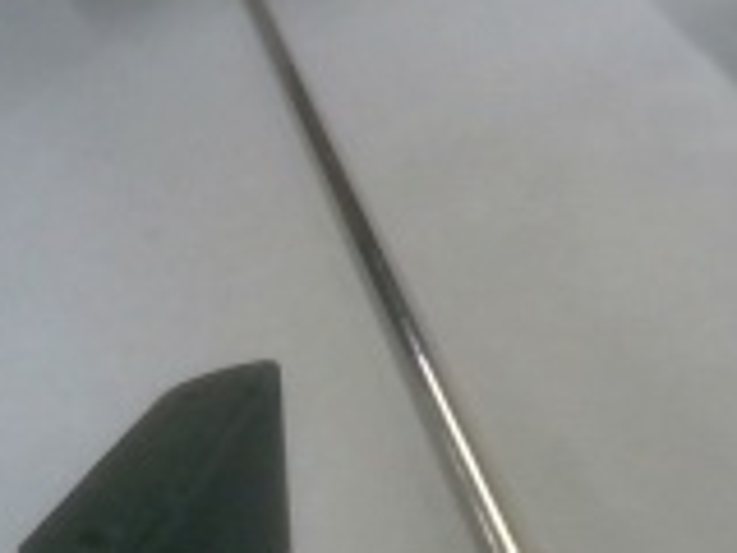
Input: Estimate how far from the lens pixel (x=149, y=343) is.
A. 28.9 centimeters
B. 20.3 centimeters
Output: B
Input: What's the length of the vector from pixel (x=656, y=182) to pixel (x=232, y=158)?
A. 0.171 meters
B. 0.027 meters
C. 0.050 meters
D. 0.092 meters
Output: D
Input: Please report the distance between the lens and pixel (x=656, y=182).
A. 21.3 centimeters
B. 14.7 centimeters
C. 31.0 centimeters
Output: A
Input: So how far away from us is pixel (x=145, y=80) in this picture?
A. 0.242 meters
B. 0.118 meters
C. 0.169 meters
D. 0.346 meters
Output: A
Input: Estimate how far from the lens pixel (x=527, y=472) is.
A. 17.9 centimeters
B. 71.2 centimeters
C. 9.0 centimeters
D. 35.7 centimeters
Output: A
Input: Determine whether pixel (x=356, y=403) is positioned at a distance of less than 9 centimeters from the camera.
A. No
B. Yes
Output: A
